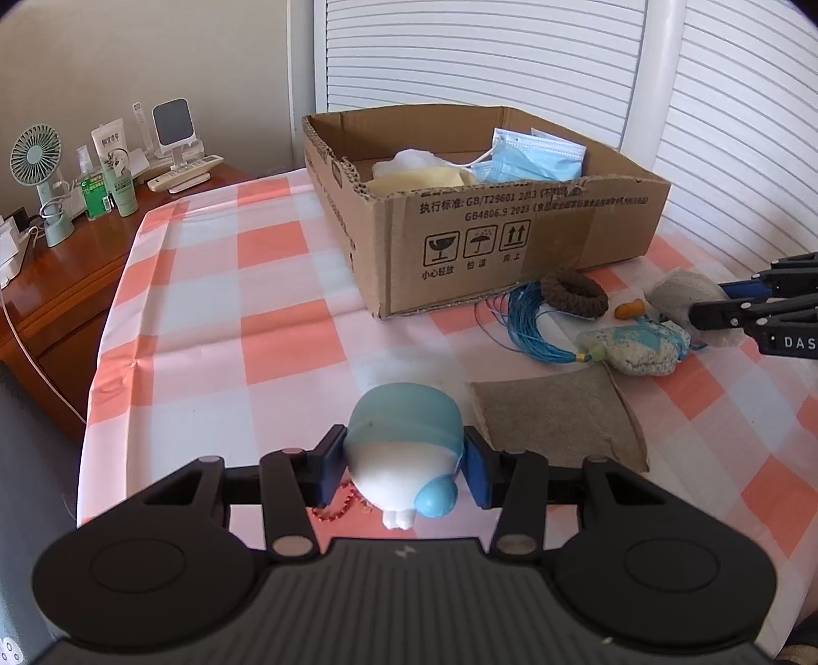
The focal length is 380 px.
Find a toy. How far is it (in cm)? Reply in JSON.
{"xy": [404, 437], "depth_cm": 12.2}
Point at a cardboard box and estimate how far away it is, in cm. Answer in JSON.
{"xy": [427, 248], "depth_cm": 19.3}
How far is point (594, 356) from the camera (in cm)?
19.0
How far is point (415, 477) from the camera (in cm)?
11.9
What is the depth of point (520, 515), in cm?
6.8
